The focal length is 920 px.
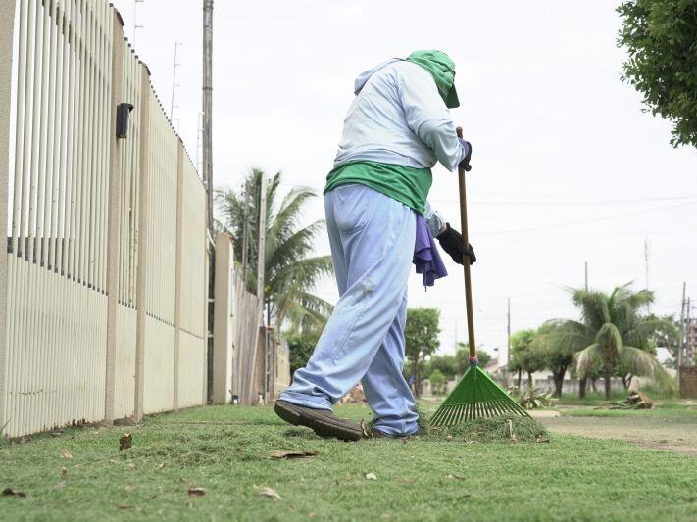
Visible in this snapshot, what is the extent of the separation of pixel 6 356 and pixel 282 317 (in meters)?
23.3

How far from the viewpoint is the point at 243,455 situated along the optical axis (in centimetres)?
307

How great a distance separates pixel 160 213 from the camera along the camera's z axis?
29.6ft

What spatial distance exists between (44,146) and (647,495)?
3696 mm

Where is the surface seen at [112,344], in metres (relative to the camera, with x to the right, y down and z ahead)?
(-1.67, 0.59, 6.54)

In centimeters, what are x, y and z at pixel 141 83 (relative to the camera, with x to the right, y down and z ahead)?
(-179, -153, 800)

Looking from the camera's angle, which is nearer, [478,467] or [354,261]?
[478,467]

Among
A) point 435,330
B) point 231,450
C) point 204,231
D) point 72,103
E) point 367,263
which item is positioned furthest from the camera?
point 435,330

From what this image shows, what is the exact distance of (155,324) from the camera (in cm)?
872

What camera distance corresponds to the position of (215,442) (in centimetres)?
336

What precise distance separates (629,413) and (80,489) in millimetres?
12208

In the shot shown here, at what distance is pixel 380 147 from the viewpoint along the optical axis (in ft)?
15.2

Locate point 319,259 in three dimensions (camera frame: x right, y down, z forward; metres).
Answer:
(-0.89, -0.06, 27.87)

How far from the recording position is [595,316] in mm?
39189

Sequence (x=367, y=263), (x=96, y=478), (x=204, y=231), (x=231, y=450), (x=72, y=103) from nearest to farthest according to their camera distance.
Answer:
(x=96, y=478) < (x=231, y=450) < (x=367, y=263) < (x=72, y=103) < (x=204, y=231)

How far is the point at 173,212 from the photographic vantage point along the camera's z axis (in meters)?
10.0

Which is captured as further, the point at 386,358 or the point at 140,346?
the point at 140,346

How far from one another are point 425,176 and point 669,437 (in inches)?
101

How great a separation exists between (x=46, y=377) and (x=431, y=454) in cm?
243

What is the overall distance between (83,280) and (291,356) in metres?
46.4

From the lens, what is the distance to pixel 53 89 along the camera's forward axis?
5.15 meters

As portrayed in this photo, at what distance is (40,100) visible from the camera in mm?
4885

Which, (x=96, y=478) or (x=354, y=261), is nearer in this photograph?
(x=96, y=478)
